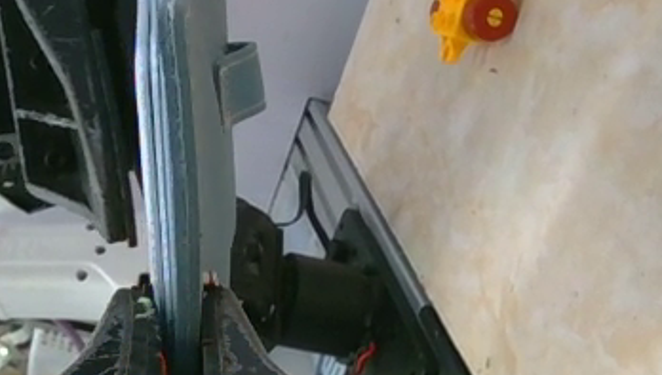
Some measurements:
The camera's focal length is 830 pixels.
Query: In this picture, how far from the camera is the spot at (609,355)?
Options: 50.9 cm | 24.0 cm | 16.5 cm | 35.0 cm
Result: 35.0 cm
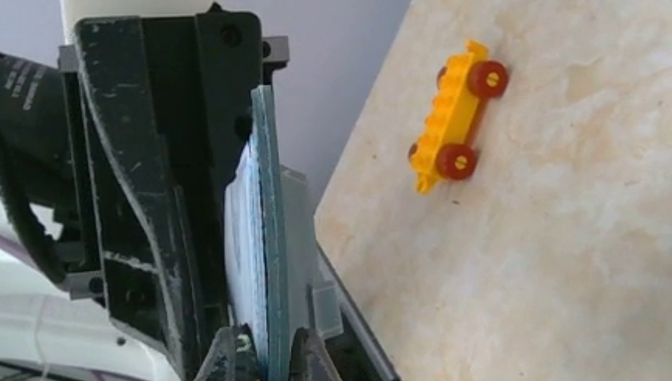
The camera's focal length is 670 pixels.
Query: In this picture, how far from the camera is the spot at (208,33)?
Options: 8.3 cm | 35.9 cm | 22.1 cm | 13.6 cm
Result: 22.1 cm
